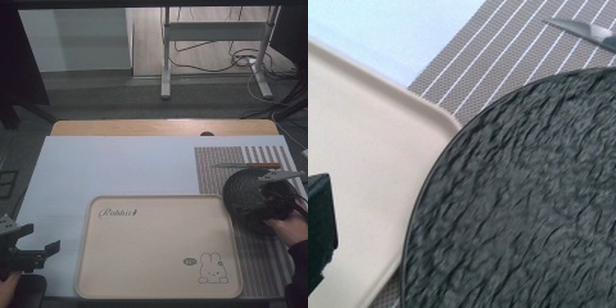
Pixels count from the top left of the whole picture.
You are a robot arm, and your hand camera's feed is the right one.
camera depth of the dark textured plate @ <600, 233> ... 14.8 cm
which nearer pixel <450, 162> or pixel <474, 18> ... Pixel <450, 162>
depth reading for pixel <612, 186> ... 15.8 cm
pixel <331, 77> distance to camera ... 22.1 cm
more distant of pixel <459, 179> / pixel <443, 3> ... Pixel <443, 3>
pixel <548, 269> depth from viewpoint ... 14.1 cm
